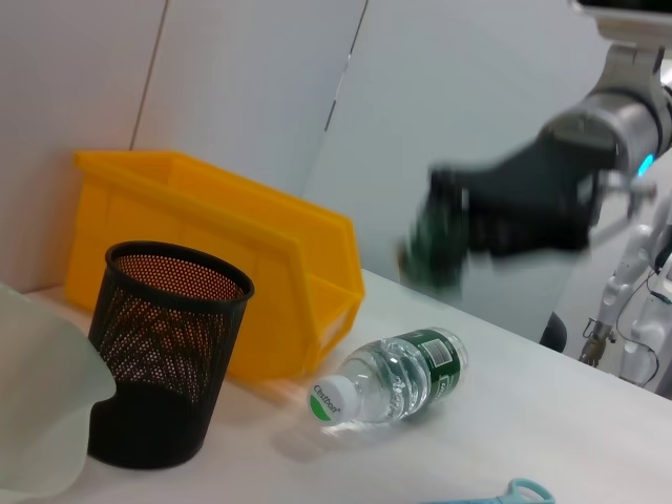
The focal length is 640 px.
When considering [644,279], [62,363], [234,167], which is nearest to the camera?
[62,363]

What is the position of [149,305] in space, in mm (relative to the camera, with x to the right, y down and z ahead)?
(-90, 25, 320)

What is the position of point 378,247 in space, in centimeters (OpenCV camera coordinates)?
(7.1, -1.1, 92.2)

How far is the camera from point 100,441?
0.343m

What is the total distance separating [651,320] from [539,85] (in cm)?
102.7

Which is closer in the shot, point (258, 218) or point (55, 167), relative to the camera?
point (55, 167)

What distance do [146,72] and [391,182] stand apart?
44.4 cm

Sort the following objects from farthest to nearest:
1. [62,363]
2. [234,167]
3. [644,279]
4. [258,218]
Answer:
[644,279]
[234,167]
[258,218]
[62,363]

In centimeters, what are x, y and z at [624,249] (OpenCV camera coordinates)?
(100.3, -1.8, 219.4)

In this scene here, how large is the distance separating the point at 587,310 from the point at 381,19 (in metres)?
1.741

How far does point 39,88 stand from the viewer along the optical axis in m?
0.431

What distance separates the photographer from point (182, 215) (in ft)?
1.477

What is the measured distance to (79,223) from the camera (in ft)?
1.581

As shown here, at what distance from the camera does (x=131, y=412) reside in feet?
1.117

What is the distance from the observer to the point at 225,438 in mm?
402

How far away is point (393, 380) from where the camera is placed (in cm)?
45.8

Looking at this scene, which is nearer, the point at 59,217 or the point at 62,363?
the point at 62,363

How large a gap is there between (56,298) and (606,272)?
209.5 centimetres

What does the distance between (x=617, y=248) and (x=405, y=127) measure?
5.297 feet

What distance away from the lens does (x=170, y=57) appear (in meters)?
0.542

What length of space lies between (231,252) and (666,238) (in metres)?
1.731

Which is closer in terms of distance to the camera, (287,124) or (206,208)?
(206,208)

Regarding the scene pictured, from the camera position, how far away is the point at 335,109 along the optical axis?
35.24 inches
